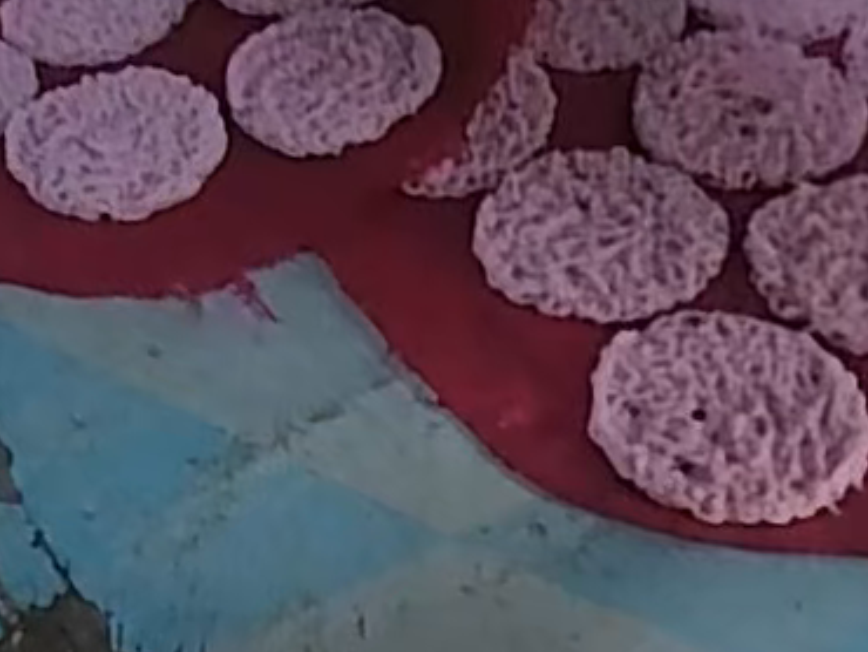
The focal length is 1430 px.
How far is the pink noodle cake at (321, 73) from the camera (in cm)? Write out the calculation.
Endpoints: (224, 79), (441, 79)
Actual span ≈ 8.2 cm
Span in the image = 441 - 224 = 217 px
Distance = focal length · actual span / span in the image = 1430 · 8.2 / 217 = 54.0 cm
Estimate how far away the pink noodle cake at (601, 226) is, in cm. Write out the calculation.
Endpoints: (471, 238), (730, 238)
Actual span ≈ 8.7 cm
Span in the image = 730 - 471 = 259 px
Distance = focal length · actual span / span in the image = 1430 · 8.7 / 259 = 48.0 cm
